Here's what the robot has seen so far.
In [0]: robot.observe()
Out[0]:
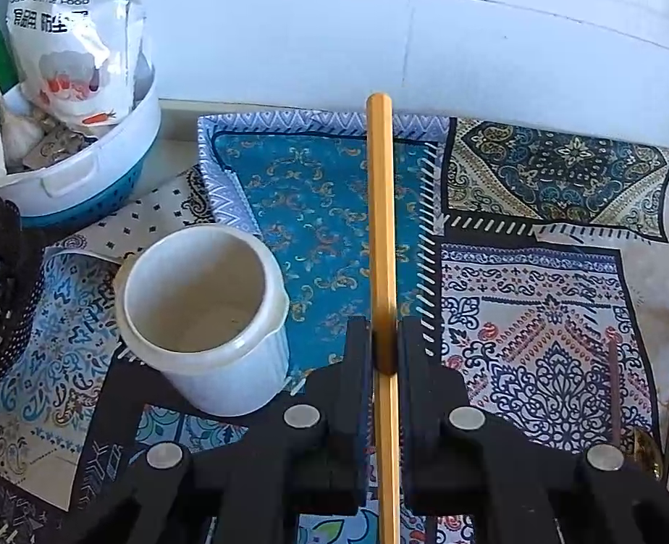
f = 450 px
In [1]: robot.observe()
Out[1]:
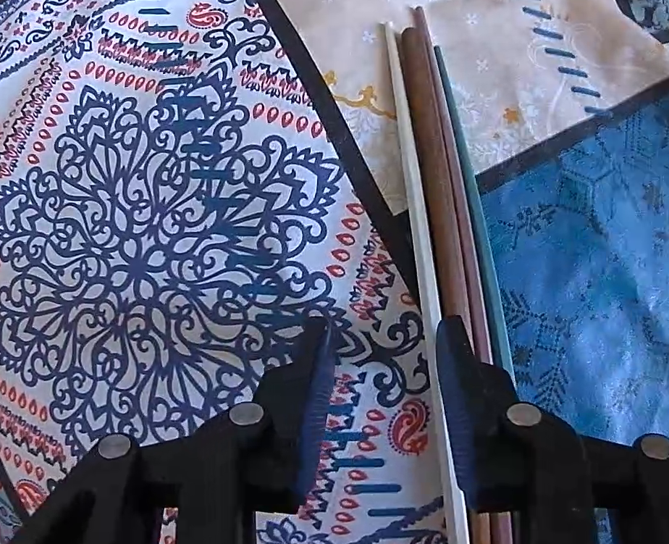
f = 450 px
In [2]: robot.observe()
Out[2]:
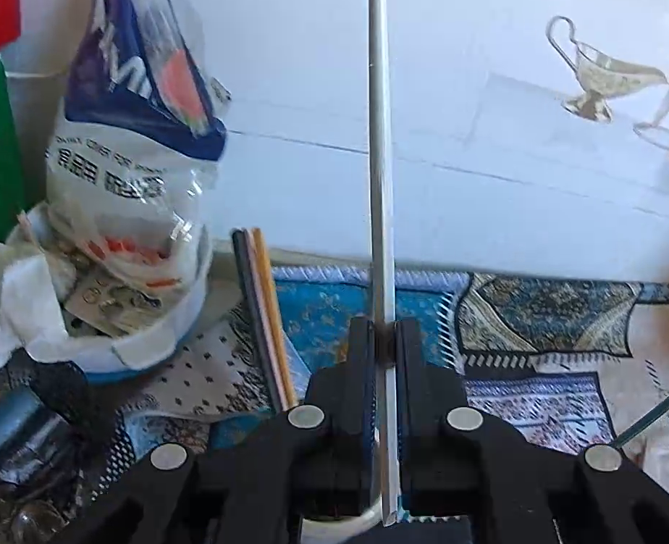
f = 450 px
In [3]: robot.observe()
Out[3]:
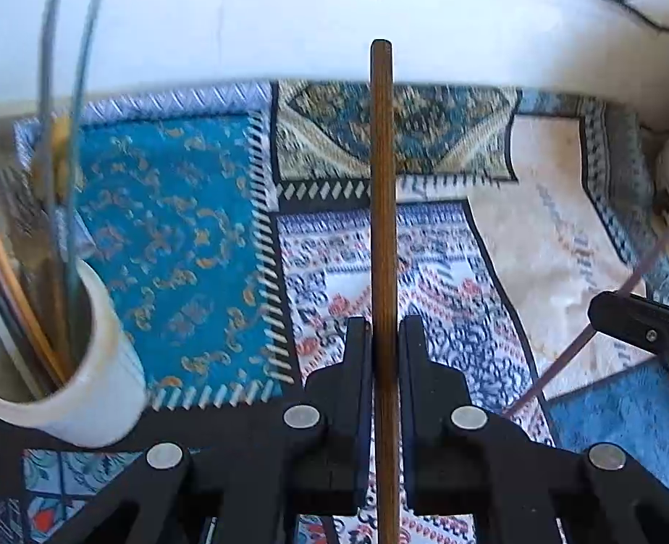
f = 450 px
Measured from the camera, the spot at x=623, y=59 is 36.6 cm away.
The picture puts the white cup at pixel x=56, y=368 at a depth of 21.2 cm.
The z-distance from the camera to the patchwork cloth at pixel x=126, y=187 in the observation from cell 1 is 13.9 cm.
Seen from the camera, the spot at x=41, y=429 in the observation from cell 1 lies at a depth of 12.6 cm.
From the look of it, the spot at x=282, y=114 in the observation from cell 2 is 35.2 cm from the camera.
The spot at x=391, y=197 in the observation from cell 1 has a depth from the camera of 14.1 cm.
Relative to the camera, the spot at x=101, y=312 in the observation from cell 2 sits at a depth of 33.5 cm.
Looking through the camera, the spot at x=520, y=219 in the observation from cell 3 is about 38.6 cm away.
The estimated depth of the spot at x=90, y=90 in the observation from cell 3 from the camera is 32.3 cm.
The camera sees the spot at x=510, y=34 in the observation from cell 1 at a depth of 15.2 cm.
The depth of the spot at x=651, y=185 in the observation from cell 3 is 40.3 cm.
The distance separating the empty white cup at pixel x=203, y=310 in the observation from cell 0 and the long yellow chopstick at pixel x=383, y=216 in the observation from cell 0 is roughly 18.9 cm.
